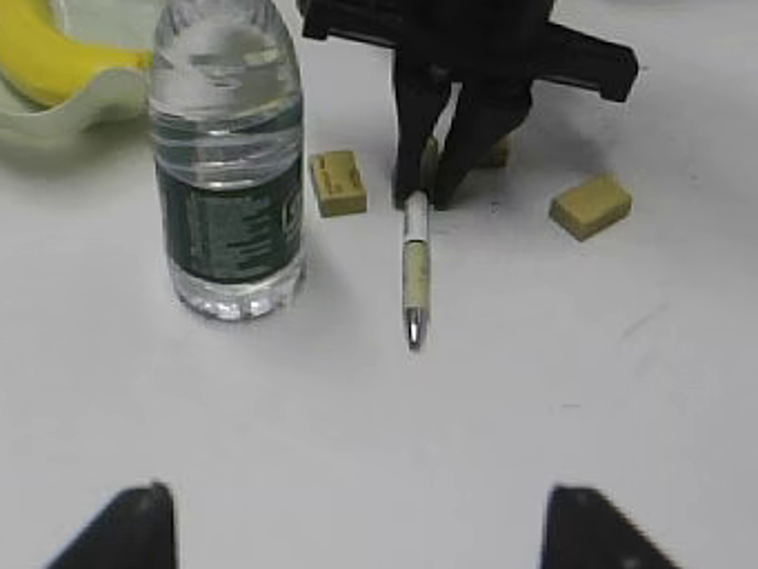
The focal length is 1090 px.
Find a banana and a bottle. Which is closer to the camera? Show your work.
Banana: pixel (47, 65), depth ≈ 52.2 cm
Bottle: pixel (225, 83), depth ≈ 36.6 cm
Comparison: 36.6 < 52.2
Closer: bottle
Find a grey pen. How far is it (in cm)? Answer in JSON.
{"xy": [416, 205], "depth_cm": 50.0}
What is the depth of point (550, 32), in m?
0.446
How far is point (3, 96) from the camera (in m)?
0.551
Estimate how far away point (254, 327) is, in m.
0.455
